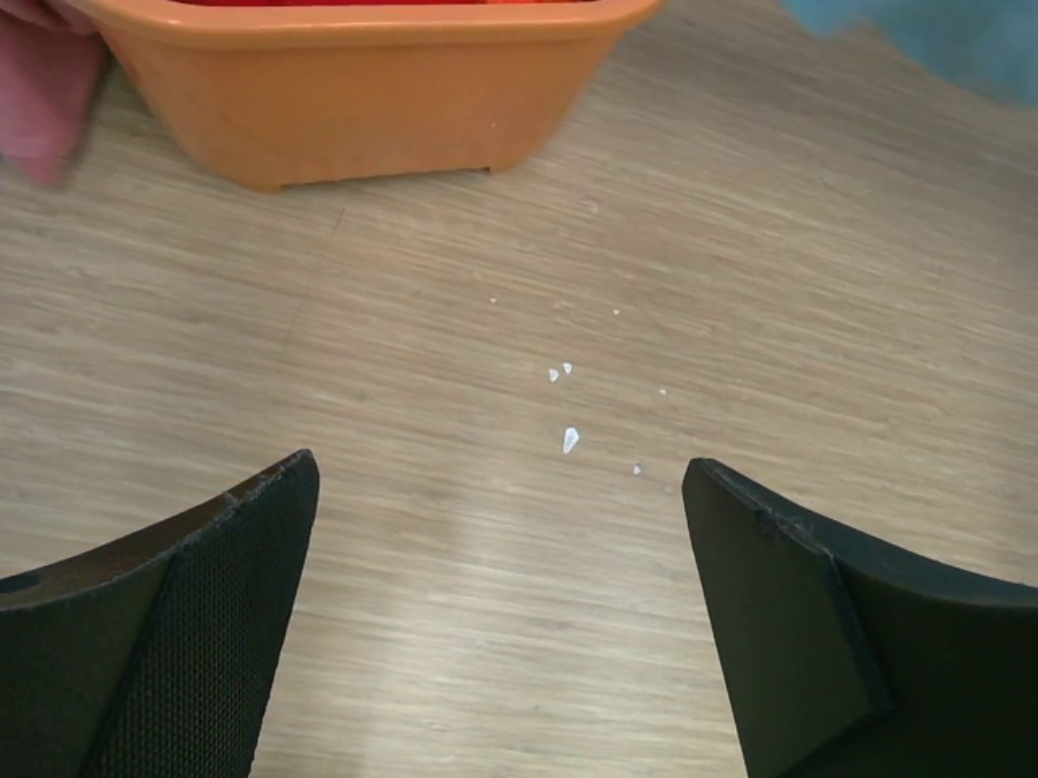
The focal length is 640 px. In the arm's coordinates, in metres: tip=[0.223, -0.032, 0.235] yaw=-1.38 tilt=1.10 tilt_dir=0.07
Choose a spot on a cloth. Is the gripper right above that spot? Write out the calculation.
Cloth: at (52, 49)
Where the gripper would land: (424, 503)
Gap right in the image ≈ -0.206 m
Gap up in the image ≈ 0.236 m
Image right, in the arm's axes = (cos(yaw), sin(yaw)) = (cos(-1.38), sin(-1.38)) = (0.190, -0.982)
Image up, in the arm's axes = (-sin(yaw), cos(yaw)) = (0.982, 0.190)
Move = gap right × image right + gap up × image up = -0.206 × (0.190, -0.982) + 0.236 × (0.982, 0.190) = (0.193, 0.247) m
Goal = tip + move = (0.223, -0.032) + (0.193, 0.247) = (0.416, 0.215) m
Length of the move = √(0.193² + 0.247²) = 0.313 m
Lined up (within 0.02 m)? 0.313 ≥ 0.02, so no
